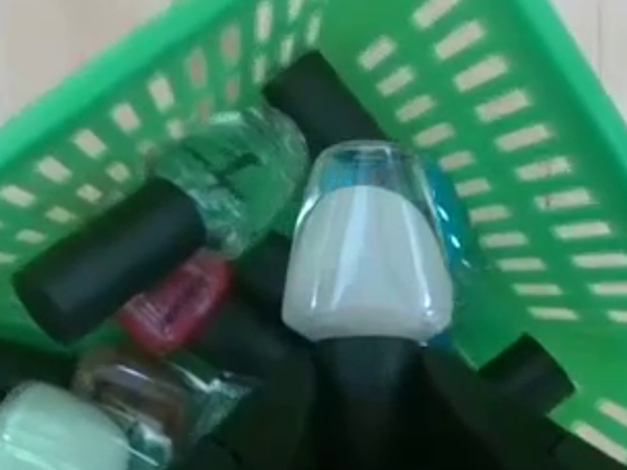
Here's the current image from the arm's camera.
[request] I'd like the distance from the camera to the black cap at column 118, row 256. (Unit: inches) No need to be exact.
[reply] 5 in
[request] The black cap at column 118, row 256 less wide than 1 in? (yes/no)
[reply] yes
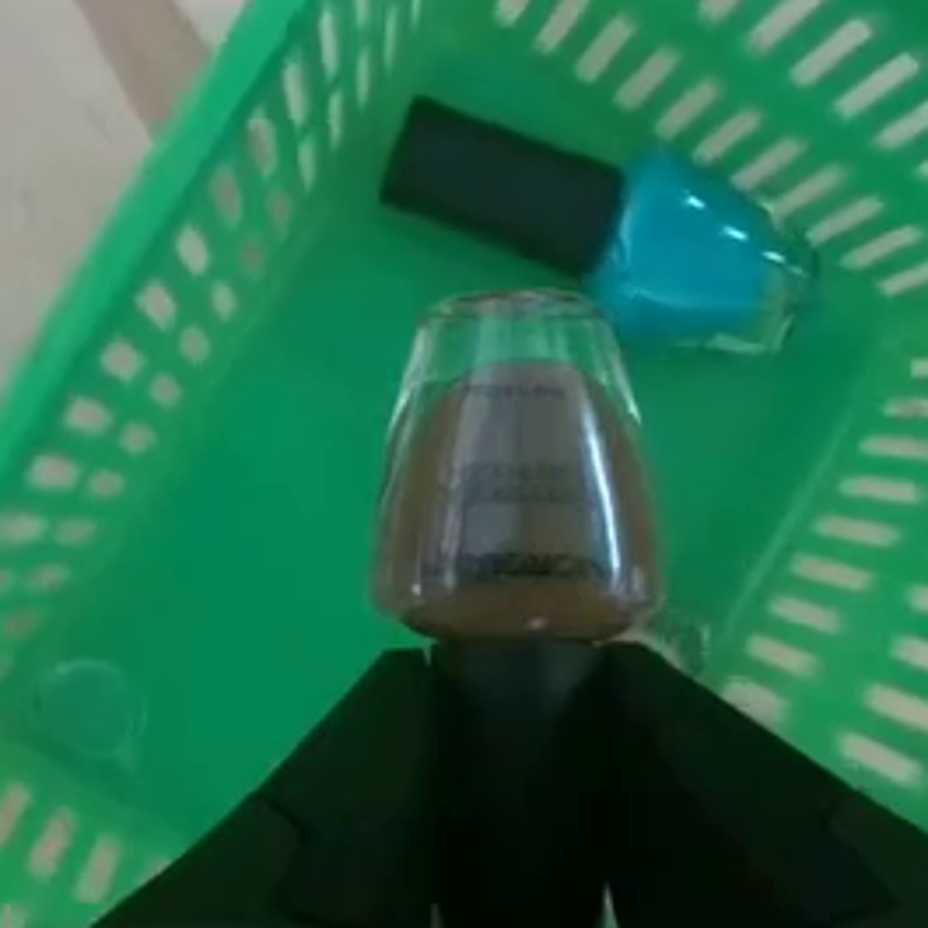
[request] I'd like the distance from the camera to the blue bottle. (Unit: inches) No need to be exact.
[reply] 6 in
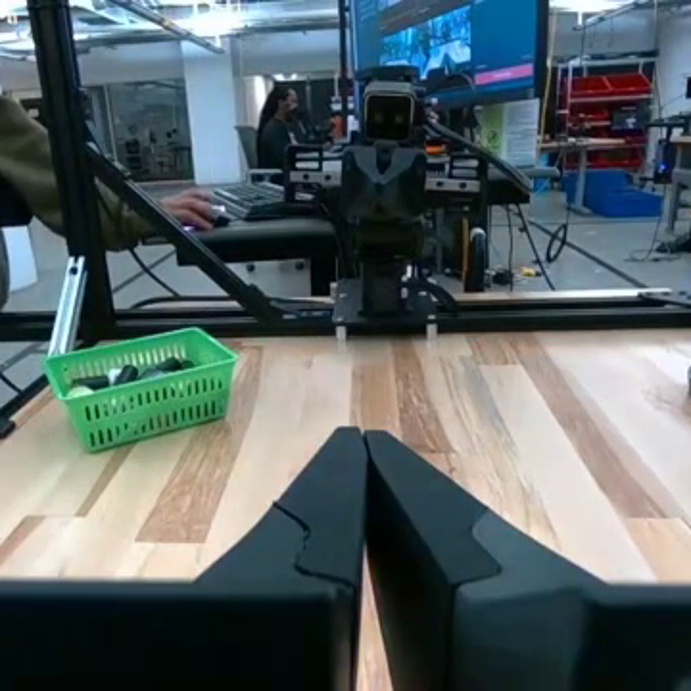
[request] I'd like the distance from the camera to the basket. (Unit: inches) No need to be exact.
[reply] 21 in
